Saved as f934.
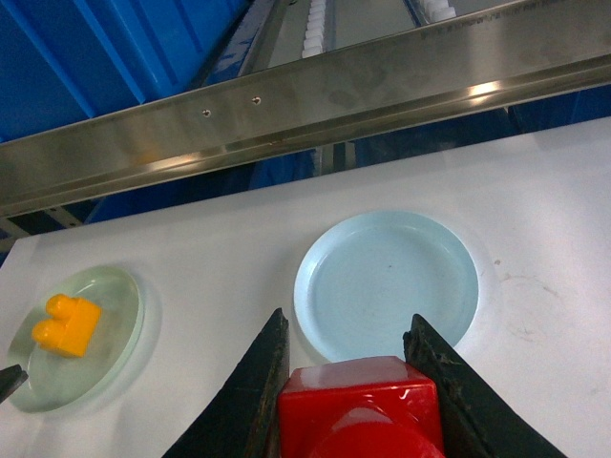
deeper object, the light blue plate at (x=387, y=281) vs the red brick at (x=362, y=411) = The light blue plate.
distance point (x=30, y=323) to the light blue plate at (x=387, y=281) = 45.8 cm.
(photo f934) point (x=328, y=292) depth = 40.9 cm.
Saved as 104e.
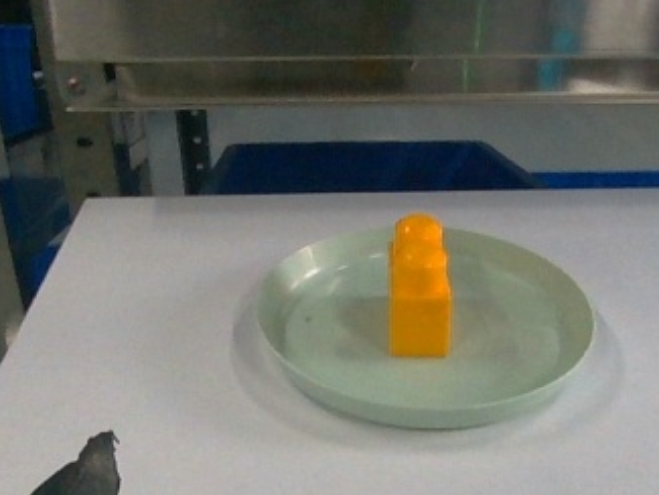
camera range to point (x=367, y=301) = 47.3 cm.
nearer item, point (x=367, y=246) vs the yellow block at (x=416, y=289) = The yellow block at (x=416, y=289).
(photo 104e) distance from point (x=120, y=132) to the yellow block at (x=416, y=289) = 34.9 cm.
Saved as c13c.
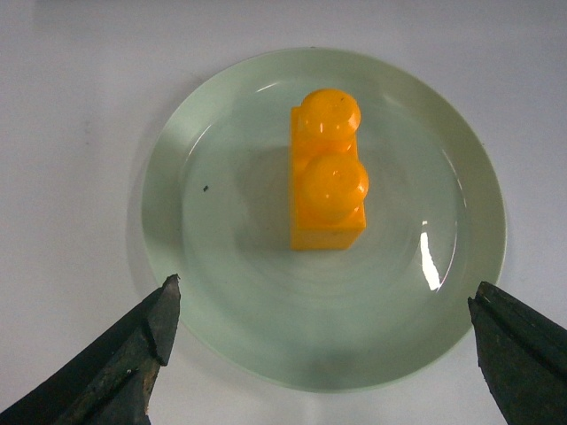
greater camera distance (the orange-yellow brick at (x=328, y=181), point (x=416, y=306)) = Point (x=416, y=306).
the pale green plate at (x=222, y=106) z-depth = 21.2 cm.
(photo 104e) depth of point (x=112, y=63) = 56.4 cm.
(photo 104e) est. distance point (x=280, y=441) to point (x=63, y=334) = 15.2 cm.
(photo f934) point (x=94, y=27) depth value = 34.8 cm.
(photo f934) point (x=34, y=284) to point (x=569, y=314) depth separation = 22.6 cm.
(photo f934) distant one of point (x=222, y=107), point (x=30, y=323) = Point (x=30, y=323).
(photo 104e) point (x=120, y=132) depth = 65.5 cm.
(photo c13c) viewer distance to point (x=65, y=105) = 21.3 cm.
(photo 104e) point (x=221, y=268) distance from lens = 51.5 cm.
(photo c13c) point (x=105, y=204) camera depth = 19.2 cm.
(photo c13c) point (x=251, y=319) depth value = 17.6 cm.
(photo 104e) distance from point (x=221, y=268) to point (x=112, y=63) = 16.3 cm.
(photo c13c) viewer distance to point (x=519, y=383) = 8.2 cm.
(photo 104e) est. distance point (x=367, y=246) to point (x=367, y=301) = 5.4 cm.
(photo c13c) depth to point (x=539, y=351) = 7.7 cm.
